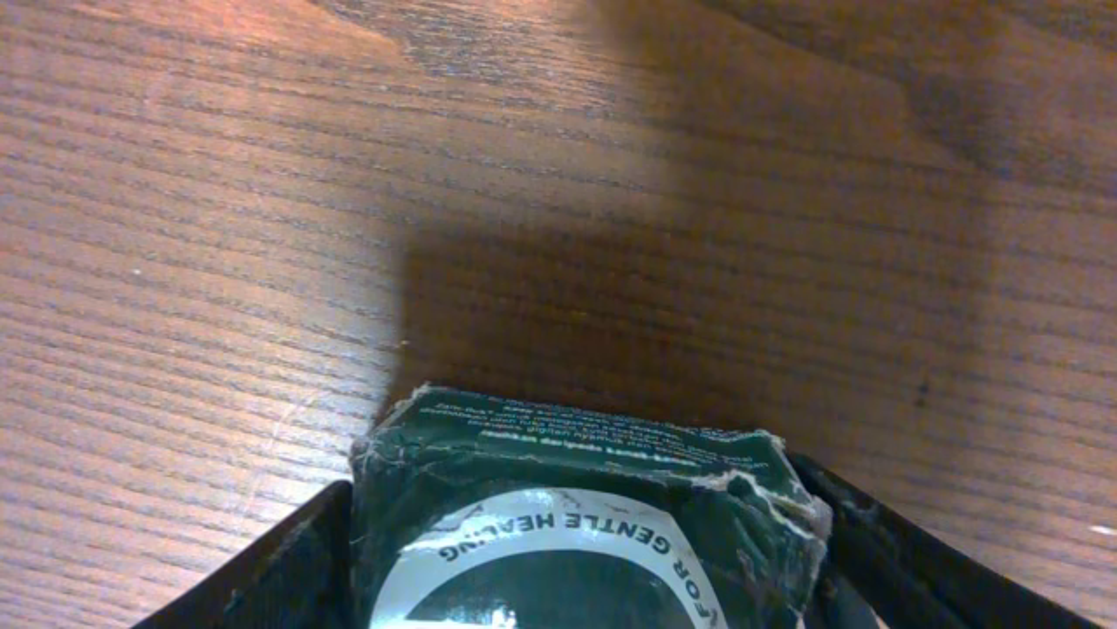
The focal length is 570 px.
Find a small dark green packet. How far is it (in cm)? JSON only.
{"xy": [552, 516], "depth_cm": 7.6}
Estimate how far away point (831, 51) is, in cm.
8.9
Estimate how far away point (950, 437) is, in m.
0.10
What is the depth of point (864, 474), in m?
0.10
